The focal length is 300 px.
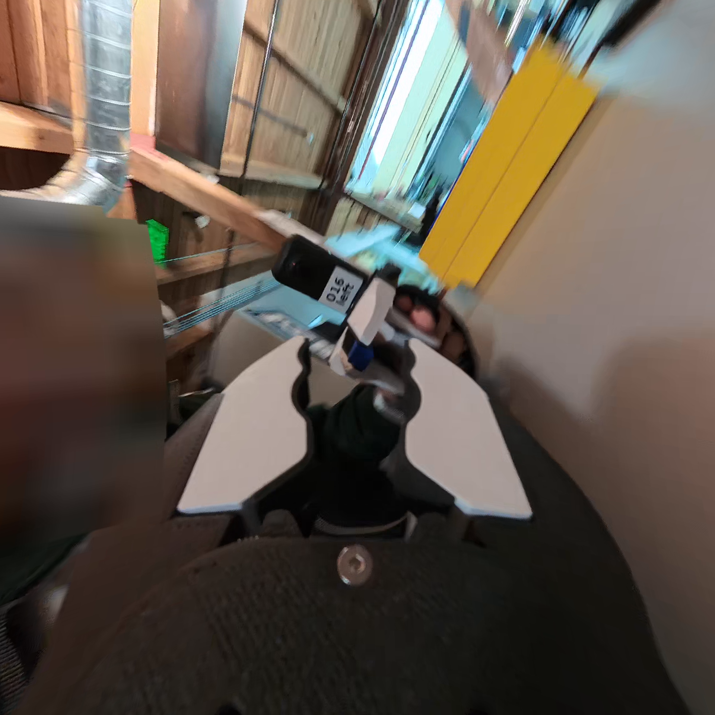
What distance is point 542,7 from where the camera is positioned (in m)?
3.65

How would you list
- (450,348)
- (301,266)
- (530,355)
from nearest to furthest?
(530,355), (450,348), (301,266)

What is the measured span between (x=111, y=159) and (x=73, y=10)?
58.6 cm

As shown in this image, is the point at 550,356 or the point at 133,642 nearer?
the point at 133,642

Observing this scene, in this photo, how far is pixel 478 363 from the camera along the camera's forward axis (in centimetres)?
29.4

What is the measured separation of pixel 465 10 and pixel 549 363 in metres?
1.27

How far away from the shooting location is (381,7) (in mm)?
4597

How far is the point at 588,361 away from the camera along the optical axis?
153mm

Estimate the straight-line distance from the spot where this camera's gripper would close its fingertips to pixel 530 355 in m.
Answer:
0.14

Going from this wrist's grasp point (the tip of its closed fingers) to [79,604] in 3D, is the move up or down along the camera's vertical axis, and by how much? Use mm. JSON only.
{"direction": "down", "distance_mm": 47}

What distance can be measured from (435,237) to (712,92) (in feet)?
0.95

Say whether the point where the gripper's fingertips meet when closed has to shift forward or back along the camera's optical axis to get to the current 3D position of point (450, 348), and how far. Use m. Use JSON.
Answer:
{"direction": "forward", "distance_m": 0.089}

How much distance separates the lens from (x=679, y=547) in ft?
0.27

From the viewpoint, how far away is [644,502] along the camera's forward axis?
97 millimetres

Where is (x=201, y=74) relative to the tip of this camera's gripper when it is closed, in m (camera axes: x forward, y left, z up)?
(1.754, 0.989, 1.786)

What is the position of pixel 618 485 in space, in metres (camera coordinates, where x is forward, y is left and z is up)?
(0.107, -0.093, -0.046)

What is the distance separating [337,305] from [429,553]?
0.26 m

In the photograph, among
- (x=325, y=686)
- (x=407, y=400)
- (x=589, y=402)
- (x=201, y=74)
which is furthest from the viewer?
(x=201, y=74)

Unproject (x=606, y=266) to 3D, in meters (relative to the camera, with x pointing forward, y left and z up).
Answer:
(0.179, -0.149, 0.054)

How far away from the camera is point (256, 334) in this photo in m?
4.63

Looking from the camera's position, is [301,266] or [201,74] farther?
[201,74]

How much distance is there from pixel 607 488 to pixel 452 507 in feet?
0.28

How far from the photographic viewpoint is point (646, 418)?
11.0 centimetres

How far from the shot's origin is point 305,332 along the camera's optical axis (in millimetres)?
1077

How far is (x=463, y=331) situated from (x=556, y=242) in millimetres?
123

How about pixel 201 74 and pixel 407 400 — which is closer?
pixel 407 400

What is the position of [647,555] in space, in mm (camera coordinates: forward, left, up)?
(89, -86, -58)
